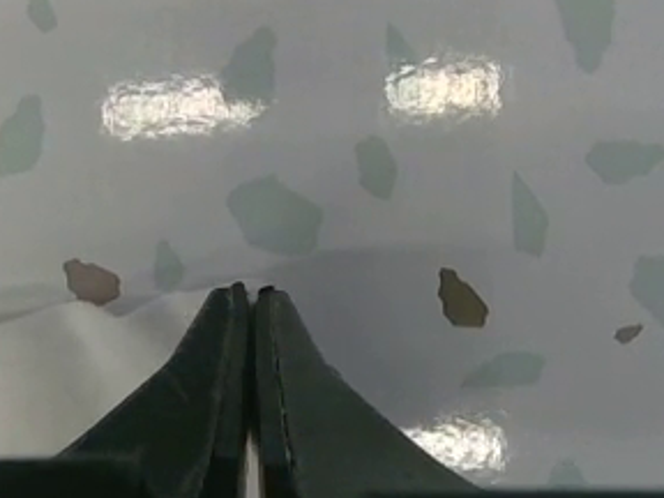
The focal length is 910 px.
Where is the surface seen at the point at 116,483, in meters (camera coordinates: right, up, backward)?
(-0.009, -0.009, -0.037)

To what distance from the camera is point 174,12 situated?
0.519 feet

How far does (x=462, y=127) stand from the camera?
0.536 feet

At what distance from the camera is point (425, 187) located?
0.165 m

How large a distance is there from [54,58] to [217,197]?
39mm

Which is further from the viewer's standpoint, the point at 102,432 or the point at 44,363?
the point at 44,363

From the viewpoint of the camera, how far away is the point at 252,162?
0.163 meters

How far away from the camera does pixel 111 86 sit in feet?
0.525

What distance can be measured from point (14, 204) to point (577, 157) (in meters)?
0.102

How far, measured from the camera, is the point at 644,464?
17.6 cm

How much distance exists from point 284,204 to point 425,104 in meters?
0.031

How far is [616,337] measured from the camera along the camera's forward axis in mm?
171

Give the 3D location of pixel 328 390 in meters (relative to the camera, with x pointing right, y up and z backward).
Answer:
(-0.001, -0.015, -0.101)

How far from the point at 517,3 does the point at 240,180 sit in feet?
0.190

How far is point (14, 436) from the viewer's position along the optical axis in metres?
0.171

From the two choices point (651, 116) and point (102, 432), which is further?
point (651, 116)

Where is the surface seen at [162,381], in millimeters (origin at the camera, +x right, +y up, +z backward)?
(-19, -15, -102)

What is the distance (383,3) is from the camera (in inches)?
6.26

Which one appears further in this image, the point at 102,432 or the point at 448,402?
the point at 448,402

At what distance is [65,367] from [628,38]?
118 millimetres
